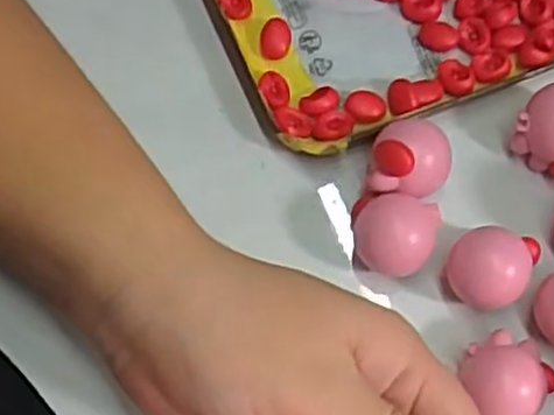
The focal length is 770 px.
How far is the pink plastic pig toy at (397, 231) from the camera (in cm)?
28.1
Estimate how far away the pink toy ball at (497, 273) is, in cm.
27.8
